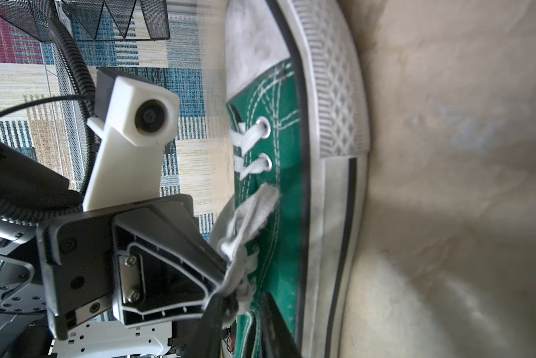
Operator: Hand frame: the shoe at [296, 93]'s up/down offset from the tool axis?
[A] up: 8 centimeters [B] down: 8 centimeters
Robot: A
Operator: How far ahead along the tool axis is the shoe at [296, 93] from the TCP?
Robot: 3 centimeters
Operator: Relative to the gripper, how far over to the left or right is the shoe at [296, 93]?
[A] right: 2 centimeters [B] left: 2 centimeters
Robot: A
